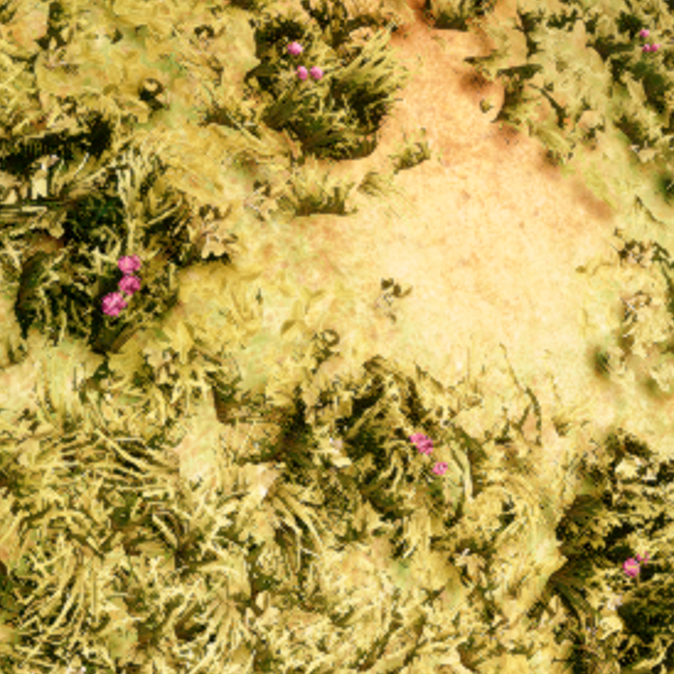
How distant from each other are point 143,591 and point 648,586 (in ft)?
6.56

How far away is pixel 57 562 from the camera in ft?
8.05

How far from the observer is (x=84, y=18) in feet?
8.66

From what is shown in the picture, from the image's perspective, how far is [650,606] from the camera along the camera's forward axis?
3.43 meters

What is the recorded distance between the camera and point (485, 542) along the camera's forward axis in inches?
125

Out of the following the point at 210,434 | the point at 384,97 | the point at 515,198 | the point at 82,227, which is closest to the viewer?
the point at 82,227

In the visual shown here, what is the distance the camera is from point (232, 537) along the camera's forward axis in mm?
2733

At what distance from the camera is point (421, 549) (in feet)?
9.78

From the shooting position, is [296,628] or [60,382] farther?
[296,628]

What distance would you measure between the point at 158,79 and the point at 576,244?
2.04 m

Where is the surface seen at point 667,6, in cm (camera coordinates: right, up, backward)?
(185, 185, -410)

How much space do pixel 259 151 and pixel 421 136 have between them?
783 mm

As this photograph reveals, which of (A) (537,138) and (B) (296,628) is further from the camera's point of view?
(A) (537,138)

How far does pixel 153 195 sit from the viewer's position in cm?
261

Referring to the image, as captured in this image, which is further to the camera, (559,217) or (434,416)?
(559,217)

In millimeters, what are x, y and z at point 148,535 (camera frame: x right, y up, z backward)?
(-579, -575, -2616)

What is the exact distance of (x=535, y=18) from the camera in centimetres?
364

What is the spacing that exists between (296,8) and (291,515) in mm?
1925

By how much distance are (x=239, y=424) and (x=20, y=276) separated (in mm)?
874

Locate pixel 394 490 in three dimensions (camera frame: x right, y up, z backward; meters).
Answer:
(0.20, -0.49, -2.84)

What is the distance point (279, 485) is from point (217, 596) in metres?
0.38

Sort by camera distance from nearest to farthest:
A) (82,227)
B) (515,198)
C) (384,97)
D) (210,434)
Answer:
(82,227), (210,434), (384,97), (515,198)

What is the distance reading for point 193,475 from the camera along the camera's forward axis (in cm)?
274
